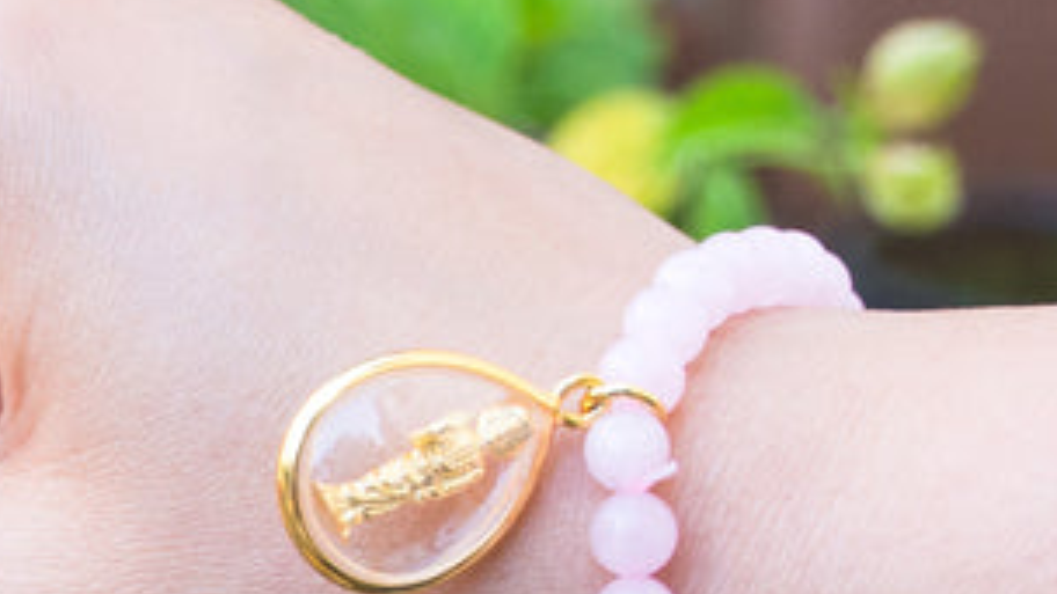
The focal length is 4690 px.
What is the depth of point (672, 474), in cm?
48.2
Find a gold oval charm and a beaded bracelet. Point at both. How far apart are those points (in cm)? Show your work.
Gold oval charm: at (412, 467), depth: about 47.1 cm
Beaded bracelet: at (488, 456), depth: about 47.2 cm
Difference in the image plane: about 0.8 cm
Depth difference = 47.2 - 47.1 = 0.1 cm
Straight-line distance = sqrt(difference in the image plane^2 + depth difference^2) = sqrt(0.8^2 + 0.1^2) = 0.8 cm
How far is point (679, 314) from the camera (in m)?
0.486
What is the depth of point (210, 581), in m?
0.491
